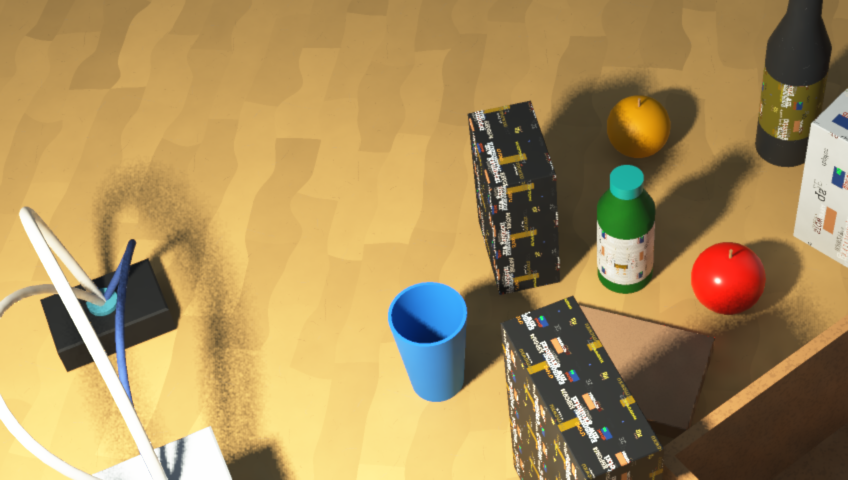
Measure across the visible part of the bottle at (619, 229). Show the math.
Actual size ≈ 5.2 cm
Edge pixels: (597, 229), (654, 229)
Apparent size = 654 - 597 = 57 px
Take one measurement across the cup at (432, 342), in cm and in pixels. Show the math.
Actual size ≈ 6.1 cm
Edge pixels: (396, 342), (465, 342)
Apparent size = 465 - 396 = 69 px
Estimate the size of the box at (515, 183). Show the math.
Actual size ≈ 18.1 cm
Edge pixels: (507, 105), (526, 288)
Apparent size = √((526 - 507)² + (288 - 105)²) = 184 px
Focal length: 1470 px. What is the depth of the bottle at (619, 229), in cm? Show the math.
Depth = focal length × actual size / apparent size = 1470 × 5.2 / 57 = 134.1 cm
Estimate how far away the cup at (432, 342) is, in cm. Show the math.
Depth = focal length × actual size / apparent size = 1470 × 6.1 / 69 = 130.0 cm
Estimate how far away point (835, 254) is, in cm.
139.2
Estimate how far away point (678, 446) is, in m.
1.10
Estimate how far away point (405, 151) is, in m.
1.54
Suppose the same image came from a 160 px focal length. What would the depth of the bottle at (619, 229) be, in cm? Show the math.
Depth = focal length × actual size / apparent size = 160 × 5.2 / 57 = 14.6 cm
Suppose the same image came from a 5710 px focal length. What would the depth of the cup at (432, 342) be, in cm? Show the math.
Depth = focal length × actual size / apparent size = 5710 × 6.1 / 69 = 504.8 cm
